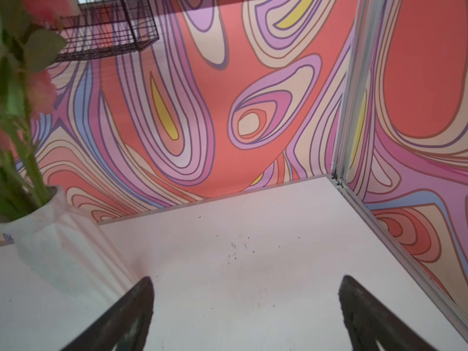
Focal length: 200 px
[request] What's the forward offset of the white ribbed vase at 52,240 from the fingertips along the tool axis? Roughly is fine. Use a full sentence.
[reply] The fingertips would come level with the white ribbed vase at 52,240 after a forward move of 0.12 meters.
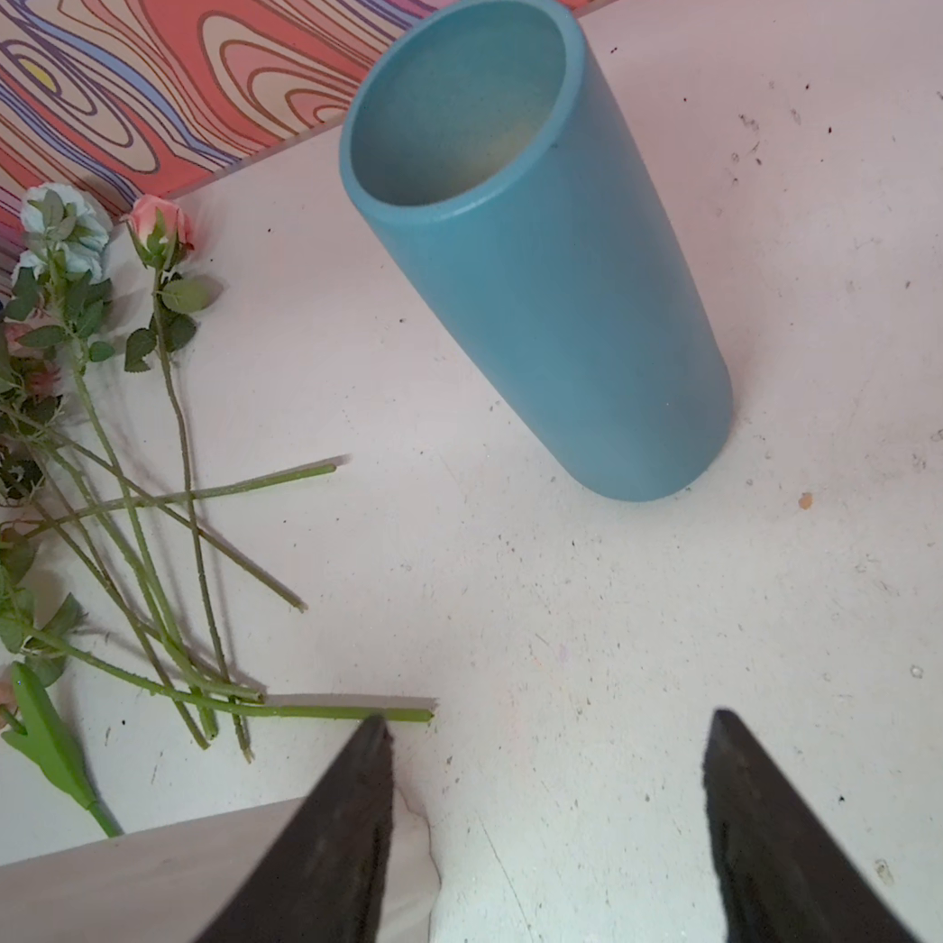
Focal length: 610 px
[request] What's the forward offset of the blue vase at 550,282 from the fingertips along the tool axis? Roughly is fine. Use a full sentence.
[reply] The fingertips would come level with the blue vase at 550,282 after a forward move of 0.10 meters.
